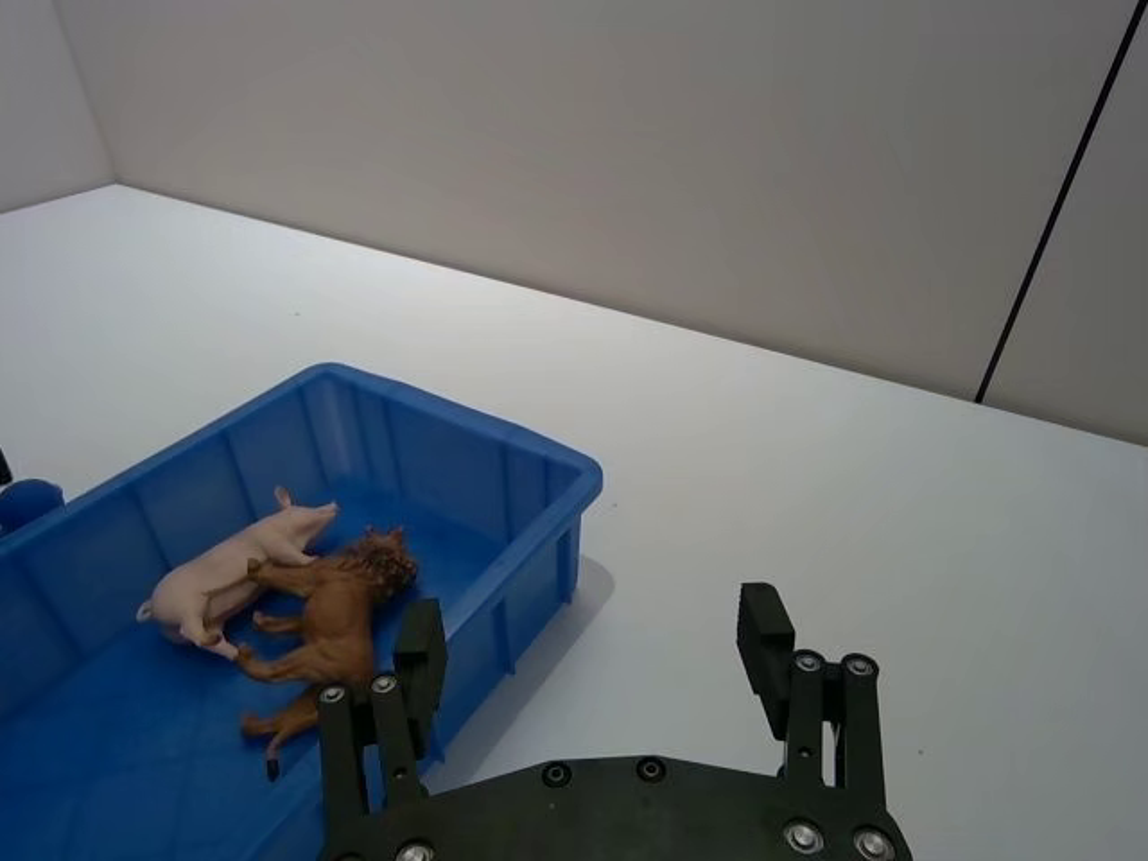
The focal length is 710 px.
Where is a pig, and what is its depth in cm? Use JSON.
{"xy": [201, 592], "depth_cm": 29.9}
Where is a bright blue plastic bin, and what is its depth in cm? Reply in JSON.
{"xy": [126, 757], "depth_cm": 27.2}
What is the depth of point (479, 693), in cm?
28.9
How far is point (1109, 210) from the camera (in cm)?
40.2
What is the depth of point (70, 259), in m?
0.67
